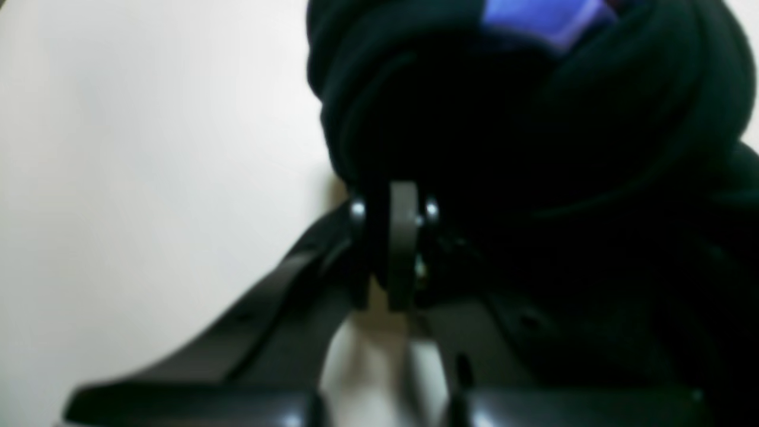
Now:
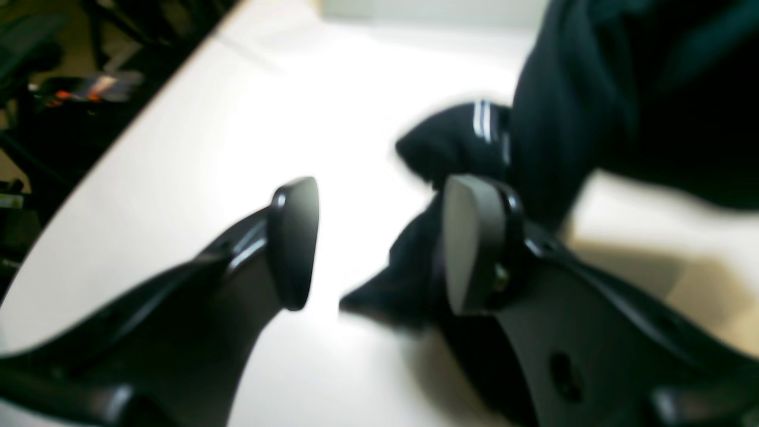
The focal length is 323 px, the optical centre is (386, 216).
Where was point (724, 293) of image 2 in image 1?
out of view
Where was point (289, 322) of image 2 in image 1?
[279, 48]
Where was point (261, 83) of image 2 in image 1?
out of view
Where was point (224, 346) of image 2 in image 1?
on the gripper
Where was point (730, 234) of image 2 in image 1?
out of view
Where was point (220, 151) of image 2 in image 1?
out of view
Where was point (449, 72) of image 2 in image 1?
out of view
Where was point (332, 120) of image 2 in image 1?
out of view
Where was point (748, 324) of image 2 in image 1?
out of view
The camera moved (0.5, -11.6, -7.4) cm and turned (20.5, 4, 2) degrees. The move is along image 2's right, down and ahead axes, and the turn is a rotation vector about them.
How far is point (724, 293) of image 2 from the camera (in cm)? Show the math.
Match in image 1: out of view, so can't triangulate
Depth by eye ~ 28.5 cm
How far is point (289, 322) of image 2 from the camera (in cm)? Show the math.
Match in image 1: (279, 48)
Lens distortion: small
Corrected for the turn = (279, 48) rotated by (-20.5, -4, -2) degrees = (263, 178)
Parallax in y = 178 - 322 = -144 px
Pixels from centre = 178 - 216 = -38 px
Depth = (focal length * move down - pixels from centre * move ahead) / parallax = (323 * (-11.6) - (-38) * (-7.4)) / (-144) = (-3746.8 - 281.2) / (-144) = -4028 / (-144) = 28.0 cm
